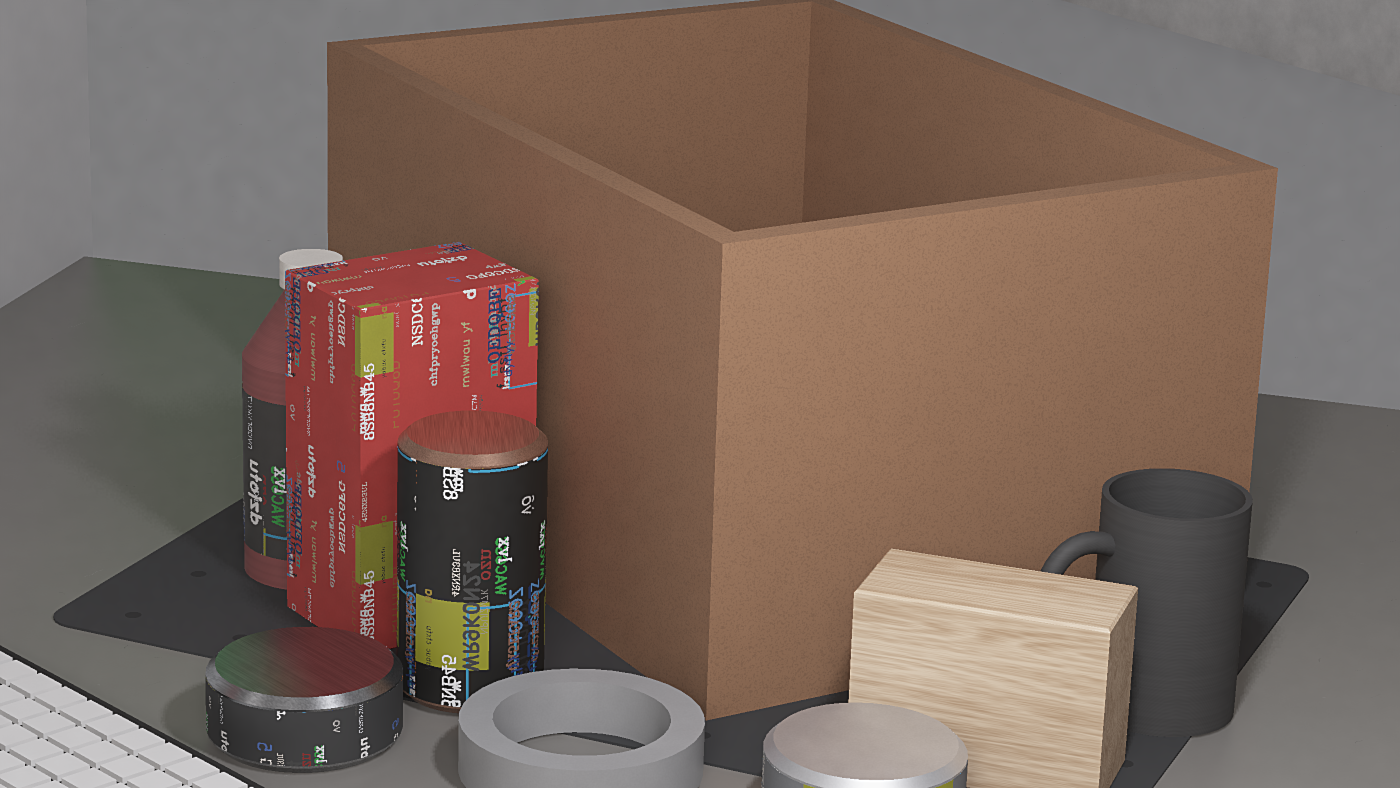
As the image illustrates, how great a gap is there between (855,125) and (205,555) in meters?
0.44

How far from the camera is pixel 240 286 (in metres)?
2.13

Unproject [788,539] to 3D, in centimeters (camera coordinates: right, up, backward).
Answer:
(3.9, -6.4, -153.2)

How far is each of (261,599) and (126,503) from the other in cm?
15.1

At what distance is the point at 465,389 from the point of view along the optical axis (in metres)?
1.58

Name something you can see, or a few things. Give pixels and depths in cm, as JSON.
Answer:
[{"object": "box", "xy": [370, 388], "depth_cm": 155.4}, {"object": "block", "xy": [1001, 664], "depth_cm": 145.6}]

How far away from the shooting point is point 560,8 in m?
5.91

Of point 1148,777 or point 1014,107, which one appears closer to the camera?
point 1148,777

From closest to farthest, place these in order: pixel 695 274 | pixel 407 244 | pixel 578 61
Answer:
1. pixel 695 274
2. pixel 407 244
3. pixel 578 61

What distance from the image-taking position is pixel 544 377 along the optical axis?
1.63 metres

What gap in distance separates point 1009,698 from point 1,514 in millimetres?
568

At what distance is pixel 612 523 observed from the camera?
1.59 metres

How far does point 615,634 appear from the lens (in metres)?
1.60

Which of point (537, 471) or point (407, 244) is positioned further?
point (407, 244)

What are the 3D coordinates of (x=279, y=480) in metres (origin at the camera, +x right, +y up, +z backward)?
(-0.200, -0.041, -1.649)

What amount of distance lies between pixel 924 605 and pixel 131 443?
0.57 meters

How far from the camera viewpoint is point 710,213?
6.324ft

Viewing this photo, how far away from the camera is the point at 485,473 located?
1497 mm
